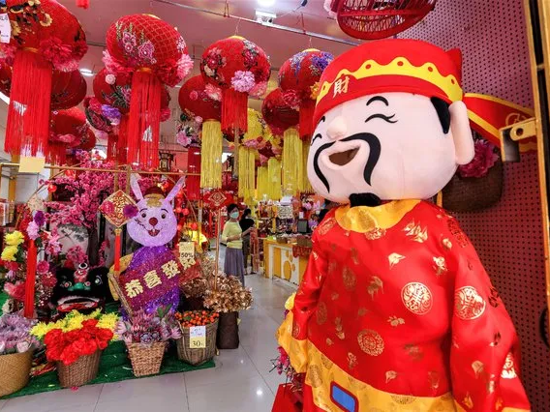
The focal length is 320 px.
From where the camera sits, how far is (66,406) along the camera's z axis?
2.13 meters

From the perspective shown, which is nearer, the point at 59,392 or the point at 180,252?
the point at 59,392

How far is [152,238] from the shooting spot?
3.02 meters

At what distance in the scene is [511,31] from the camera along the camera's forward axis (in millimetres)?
1164

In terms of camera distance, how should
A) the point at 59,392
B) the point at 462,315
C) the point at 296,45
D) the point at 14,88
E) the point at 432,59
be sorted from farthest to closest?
the point at 296,45 > the point at 59,392 > the point at 14,88 > the point at 432,59 > the point at 462,315

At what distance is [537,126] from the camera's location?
73cm

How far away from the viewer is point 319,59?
2455 millimetres

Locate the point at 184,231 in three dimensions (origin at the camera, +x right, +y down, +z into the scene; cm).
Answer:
(-111, 31, 393)

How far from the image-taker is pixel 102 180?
14.6 ft

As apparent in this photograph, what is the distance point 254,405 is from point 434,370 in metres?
1.69

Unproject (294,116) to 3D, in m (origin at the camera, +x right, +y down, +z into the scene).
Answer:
(0.18, -0.84, 3.03)

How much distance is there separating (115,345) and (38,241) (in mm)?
1257

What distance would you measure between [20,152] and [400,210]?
2.16 meters

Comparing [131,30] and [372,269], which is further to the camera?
[131,30]

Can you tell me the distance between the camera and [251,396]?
233 cm

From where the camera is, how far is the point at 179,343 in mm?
2807

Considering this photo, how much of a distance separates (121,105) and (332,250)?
2608mm

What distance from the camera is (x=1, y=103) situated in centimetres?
519

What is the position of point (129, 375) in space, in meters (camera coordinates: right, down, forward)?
(-1.18, 1.37, 2.56)

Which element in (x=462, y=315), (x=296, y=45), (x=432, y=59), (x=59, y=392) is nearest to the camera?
(x=462, y=315)

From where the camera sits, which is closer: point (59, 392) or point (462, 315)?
point (462, 315)

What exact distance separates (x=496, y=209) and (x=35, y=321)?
326cm

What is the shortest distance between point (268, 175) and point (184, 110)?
1687mm
